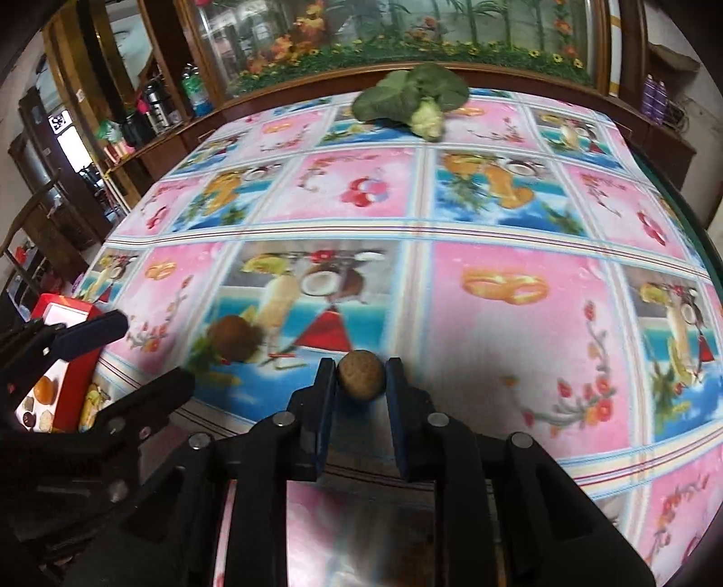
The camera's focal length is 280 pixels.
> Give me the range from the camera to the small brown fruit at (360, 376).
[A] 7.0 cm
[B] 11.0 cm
B
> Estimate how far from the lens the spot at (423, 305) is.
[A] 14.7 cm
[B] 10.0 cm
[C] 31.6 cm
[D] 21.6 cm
A
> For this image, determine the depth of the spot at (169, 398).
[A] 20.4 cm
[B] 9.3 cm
B
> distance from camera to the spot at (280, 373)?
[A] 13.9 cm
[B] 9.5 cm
A
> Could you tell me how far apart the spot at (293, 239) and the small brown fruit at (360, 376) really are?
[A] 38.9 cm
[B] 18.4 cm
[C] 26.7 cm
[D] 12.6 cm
D
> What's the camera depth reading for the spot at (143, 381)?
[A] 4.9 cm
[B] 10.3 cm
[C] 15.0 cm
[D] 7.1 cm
C
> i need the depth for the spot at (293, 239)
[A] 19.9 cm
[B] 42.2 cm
A
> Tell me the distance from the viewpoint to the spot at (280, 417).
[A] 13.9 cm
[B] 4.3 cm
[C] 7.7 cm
C
